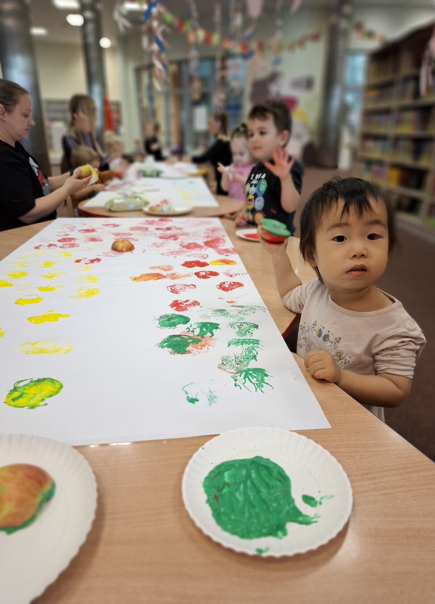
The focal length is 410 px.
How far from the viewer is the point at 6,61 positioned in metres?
2.01

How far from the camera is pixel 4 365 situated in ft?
2.27

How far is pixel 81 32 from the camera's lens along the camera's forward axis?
643 centimetres

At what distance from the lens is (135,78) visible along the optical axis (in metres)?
9.80

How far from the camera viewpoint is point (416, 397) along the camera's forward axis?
6.30 feet

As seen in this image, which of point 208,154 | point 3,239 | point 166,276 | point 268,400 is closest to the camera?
point 268,400

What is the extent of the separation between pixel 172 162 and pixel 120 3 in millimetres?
4286

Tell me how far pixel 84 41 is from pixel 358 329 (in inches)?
283

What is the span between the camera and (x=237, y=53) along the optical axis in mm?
7066

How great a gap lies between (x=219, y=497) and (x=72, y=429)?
227 mm

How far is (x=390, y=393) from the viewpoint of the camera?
75 centimetres

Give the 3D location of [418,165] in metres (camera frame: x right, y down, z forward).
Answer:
(2.31, -1.58, 4.70)

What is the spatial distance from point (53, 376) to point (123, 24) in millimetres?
8971

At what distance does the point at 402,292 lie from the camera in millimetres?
3219

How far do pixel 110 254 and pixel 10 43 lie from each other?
1609mm

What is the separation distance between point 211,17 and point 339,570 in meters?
9.87

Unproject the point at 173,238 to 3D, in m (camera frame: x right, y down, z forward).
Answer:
(-0.16, -0.24, 1.50)

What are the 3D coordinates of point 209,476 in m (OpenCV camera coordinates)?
(-0.01, 0.20, 0.47)

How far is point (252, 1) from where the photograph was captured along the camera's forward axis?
4.51 m

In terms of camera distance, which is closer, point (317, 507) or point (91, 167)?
point (317, 507)

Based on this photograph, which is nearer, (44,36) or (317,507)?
(317,507)

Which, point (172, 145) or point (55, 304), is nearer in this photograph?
point (55, 304)

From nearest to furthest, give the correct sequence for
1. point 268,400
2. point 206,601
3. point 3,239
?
point 206,601, point 268,400, point 3,239
